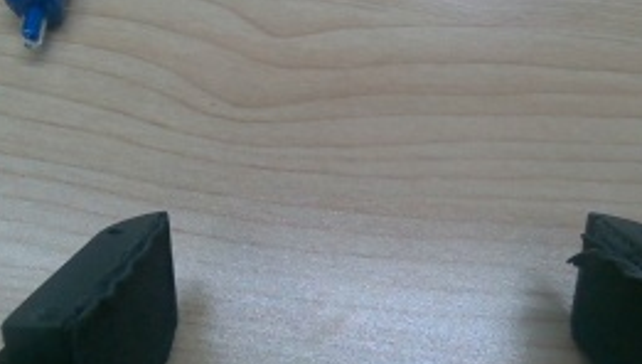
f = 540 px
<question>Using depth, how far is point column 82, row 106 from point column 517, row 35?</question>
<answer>Approximately 11.2 cm.</answer>
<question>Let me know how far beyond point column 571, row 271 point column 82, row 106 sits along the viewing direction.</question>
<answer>Estimated 2.3 cm.</answer>
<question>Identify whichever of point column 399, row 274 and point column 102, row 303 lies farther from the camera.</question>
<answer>I think point column 399, row 274.</answer>
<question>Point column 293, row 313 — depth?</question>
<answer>Roughly 10.3 cm.</answer>
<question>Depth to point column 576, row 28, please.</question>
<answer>Its depth is about 14.3 cm.</answer>
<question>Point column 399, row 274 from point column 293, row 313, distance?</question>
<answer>That's roughly 2.3 cm.</answer>
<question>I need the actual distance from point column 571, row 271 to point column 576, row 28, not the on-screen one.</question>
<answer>I get 7.1 cm.</answer>
